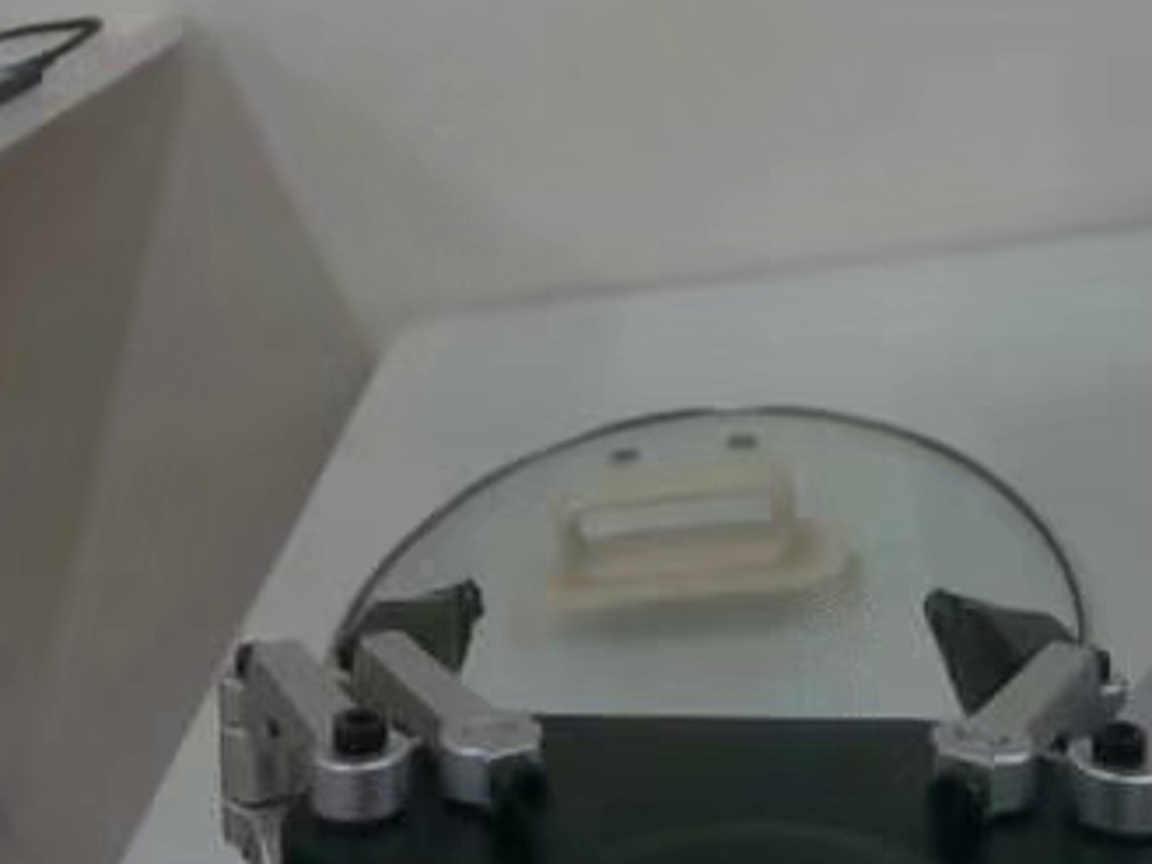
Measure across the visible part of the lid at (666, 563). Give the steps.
True span ≈ 27.5 cm
Opposite edges: (386, 563), (1066, 563)
Span in the image = 1066 - 386 = 680 px
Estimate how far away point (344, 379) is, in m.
0.73
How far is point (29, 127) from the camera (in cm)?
48.7
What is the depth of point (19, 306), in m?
0.72
